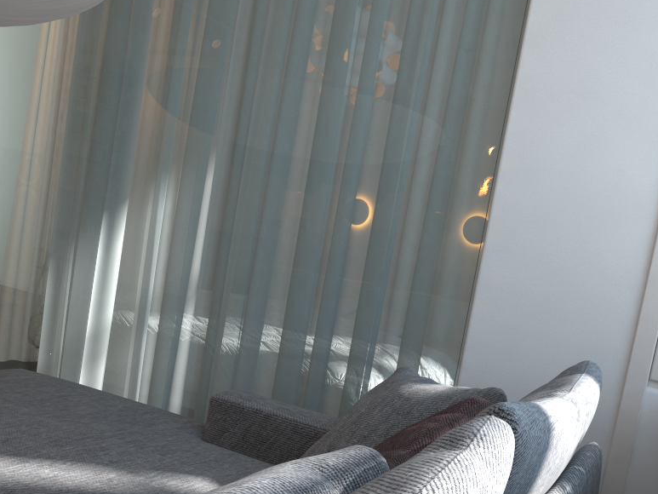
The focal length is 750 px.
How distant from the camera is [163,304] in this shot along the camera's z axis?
2690 millimetres

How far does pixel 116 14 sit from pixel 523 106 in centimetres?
156

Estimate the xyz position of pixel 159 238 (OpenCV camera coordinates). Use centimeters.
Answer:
(-60, -3, 271)

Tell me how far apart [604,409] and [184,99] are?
172cm

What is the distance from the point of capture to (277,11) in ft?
8.34

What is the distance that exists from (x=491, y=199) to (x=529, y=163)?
0.59ft

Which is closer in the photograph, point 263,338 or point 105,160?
point 263,338

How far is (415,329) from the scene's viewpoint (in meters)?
2.25

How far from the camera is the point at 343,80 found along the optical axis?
2.42m

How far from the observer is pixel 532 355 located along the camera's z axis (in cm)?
209

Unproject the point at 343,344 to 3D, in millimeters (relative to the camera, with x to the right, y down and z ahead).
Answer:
(46, 307, 2357)

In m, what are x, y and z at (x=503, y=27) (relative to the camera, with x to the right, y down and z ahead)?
(0.49, -0.61, 2.19)

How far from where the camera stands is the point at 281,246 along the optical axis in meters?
2.48

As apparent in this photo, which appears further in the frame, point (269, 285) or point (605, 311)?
point (269, 285)

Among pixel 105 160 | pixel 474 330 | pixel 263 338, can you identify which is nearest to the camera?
pixel 474 330

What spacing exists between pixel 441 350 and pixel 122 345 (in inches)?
48.5

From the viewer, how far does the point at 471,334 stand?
7.13 feet

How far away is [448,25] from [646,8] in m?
0.54

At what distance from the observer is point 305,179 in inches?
96.7

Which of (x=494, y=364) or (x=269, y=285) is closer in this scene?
(x=494, y=364)

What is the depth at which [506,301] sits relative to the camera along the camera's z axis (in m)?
2.13

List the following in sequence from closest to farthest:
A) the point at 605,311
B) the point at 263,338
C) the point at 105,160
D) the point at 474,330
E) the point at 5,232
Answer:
1. the point at 605,311
2. the point at 474,330
3. the point at 263,338
4. the point at 105,160
5. the point at 5,232

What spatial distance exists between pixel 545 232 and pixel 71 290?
1789 mm
